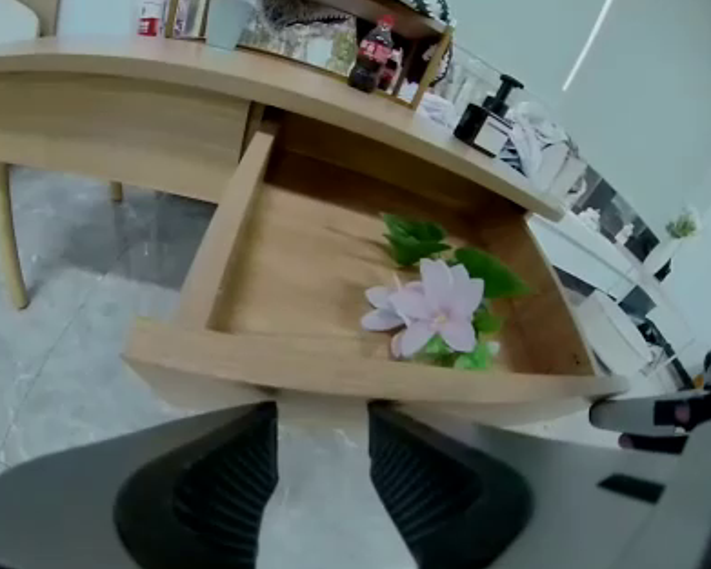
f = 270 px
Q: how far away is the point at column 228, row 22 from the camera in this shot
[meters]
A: Approx. 0.342 m.
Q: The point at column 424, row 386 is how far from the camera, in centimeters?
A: Approx. 10.6 cm.
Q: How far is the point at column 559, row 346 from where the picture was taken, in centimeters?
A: Approx. 25.8 cm.
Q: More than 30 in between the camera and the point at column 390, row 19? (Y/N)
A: N.
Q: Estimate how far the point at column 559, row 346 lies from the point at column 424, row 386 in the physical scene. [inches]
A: Approx. 9.6 in.
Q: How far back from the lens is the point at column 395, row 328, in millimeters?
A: Approx. 220 mm.
